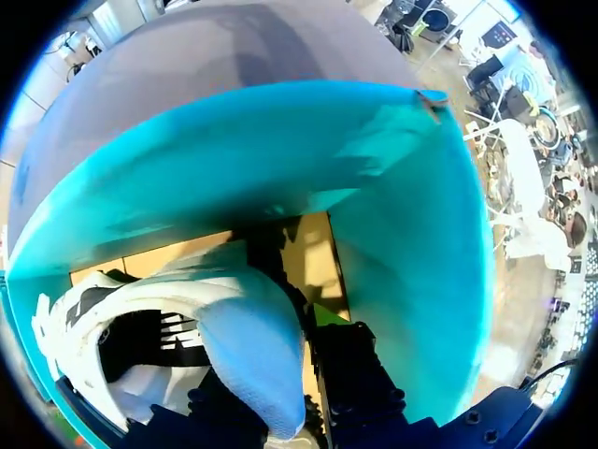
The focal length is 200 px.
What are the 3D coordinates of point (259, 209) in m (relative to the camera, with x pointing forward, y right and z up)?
(0.113, -0.022, 0.012)

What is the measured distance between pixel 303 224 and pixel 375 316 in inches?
3.67

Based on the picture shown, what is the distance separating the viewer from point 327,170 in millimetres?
75

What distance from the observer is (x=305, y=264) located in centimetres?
16.5

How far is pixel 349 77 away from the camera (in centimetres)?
19.1

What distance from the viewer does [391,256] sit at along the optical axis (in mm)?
85

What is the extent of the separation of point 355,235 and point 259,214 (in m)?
0.06

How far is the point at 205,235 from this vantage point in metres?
0.15

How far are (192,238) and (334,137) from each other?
0.14 m

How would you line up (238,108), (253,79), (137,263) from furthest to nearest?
1. (253,79)
2. (137,263)
3. (238,108)

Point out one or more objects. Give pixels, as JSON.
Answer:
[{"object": "shoe", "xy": [234, 323]}]

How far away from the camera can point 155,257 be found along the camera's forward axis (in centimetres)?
15.0

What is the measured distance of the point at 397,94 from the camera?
3.5 cm

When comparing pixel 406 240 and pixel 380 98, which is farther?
pixel 406 240

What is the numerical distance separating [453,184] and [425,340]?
6.6cm

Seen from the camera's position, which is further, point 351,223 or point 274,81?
point 274,81

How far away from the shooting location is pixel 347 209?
4.95 inches

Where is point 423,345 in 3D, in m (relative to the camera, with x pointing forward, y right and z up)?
(0.063, 0.056, -0.052)
